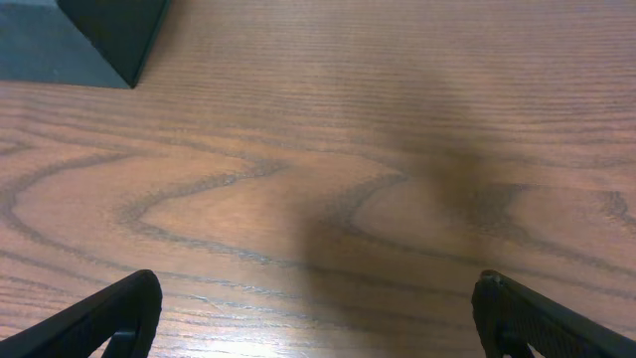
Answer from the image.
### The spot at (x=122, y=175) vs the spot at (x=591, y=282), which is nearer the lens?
the spot at (x=591, y=282)

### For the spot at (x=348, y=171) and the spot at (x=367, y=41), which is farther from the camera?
the spot at (x=367, y=41)

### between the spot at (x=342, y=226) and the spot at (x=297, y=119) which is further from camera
the spot at (x=297, y=119)

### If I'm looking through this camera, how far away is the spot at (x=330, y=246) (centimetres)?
approximately 20.2 cm

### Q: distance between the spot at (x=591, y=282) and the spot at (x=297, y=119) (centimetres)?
approximately 20.8 cm

